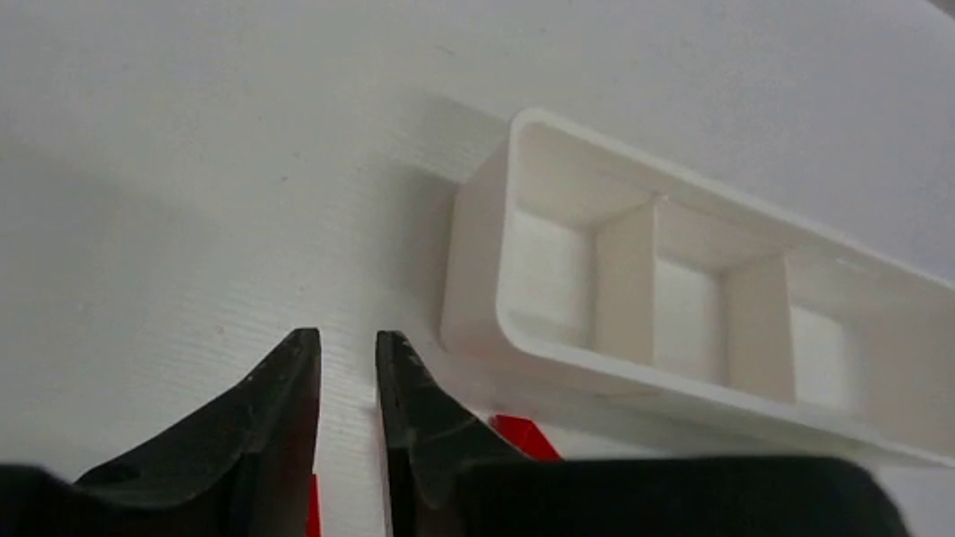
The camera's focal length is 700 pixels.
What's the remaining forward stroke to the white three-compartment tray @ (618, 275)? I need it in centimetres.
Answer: 11.9 cm
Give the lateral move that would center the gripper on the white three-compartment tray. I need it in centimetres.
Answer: 11.4 cm right
